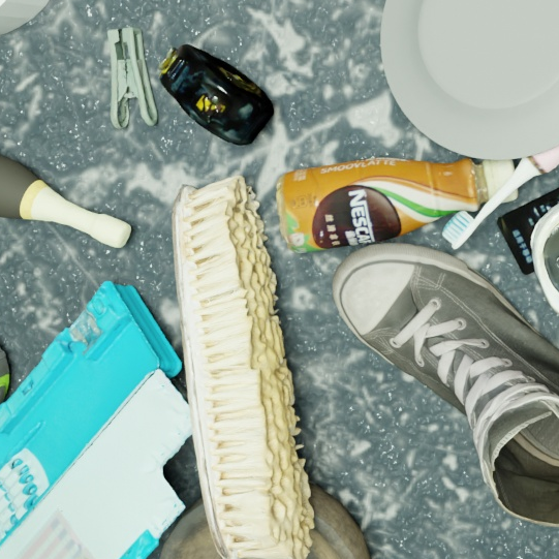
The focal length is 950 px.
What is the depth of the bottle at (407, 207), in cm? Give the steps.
Endpoints: (277, 209), (512, 174)
Actual span: about 16.8 cm
Span in pixels = sqrt((512 - 277)^2 + (209 - 174)^2) = 238 px
Distance = focal length * actual span / span in pixels = 950 * 16.8 / 238 = 67.1 cm
